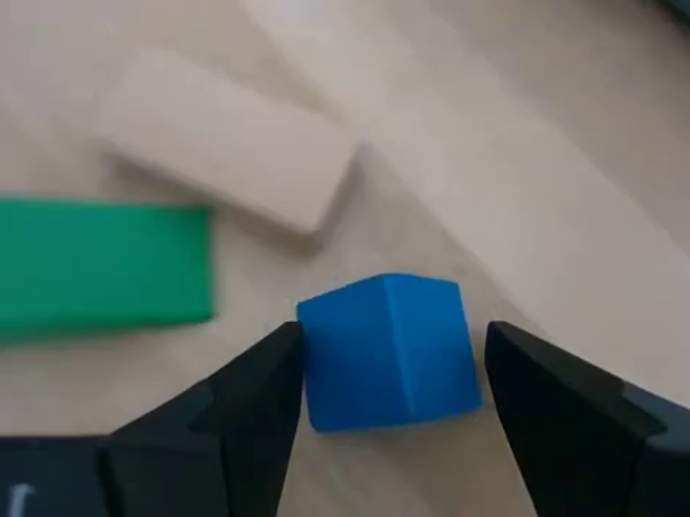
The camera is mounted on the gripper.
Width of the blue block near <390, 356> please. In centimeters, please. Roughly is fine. About 3cm.
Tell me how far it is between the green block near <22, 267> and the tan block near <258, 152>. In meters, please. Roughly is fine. I get 0.05m.
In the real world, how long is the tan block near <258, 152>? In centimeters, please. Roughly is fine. 5cm or so.
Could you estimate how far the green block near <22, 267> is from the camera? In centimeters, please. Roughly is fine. The depth is 9cm.
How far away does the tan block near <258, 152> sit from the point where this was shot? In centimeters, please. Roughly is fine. The depth is 10cm.
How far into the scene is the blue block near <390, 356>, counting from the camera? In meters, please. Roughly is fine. Roughly 0.08m from the viewpoint.
